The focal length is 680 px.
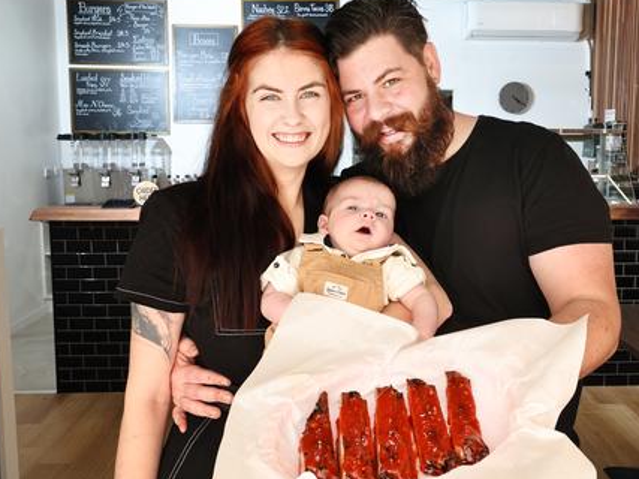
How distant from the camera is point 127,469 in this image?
1.47 metres

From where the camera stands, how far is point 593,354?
1259mm

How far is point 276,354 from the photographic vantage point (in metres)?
1.10

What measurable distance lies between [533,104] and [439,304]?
5656 mm

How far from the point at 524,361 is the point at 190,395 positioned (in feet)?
2.34

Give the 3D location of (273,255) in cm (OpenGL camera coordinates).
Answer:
(-10, -3, -148)

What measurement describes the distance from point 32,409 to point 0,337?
1.47 meters

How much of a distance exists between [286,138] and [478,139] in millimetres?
438

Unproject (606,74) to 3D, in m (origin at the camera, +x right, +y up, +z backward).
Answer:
(2.67, 1.54, -6.14)

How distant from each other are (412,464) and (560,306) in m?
0.56

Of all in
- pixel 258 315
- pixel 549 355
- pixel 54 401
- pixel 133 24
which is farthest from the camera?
pixel 133 24

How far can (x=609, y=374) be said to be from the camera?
4.39m

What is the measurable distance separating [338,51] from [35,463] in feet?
9.50

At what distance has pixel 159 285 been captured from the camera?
4.73 feet

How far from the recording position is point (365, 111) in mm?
1549

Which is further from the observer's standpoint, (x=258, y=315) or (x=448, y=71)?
(x=448, y=71)

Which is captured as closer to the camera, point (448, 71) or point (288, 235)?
point (288, 235)

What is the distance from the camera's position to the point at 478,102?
654cm

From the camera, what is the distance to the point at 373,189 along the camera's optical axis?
151 centimetres

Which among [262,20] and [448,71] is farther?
[448,71]

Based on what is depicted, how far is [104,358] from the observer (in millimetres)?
4479

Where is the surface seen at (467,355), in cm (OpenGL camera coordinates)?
(24, -18, -107)

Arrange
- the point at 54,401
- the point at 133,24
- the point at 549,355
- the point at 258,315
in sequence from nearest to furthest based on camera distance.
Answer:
the point at 549,355
the point at 258,315
the point at 54,401
the point at 133,24
